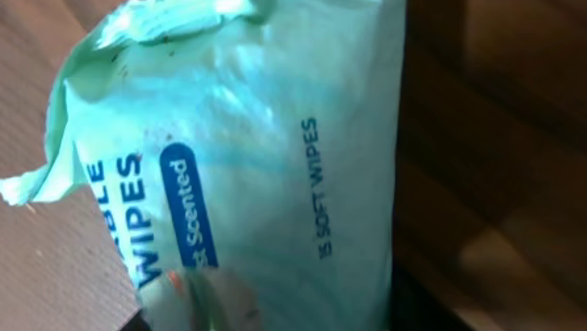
From the camera's viewpoint, the closer of the point at x=4, y=221 and the point at x=476, y=187 is the point at x=476, y=187.
The camera sees the point at x=58, y=290 at a depth of 6 inches.
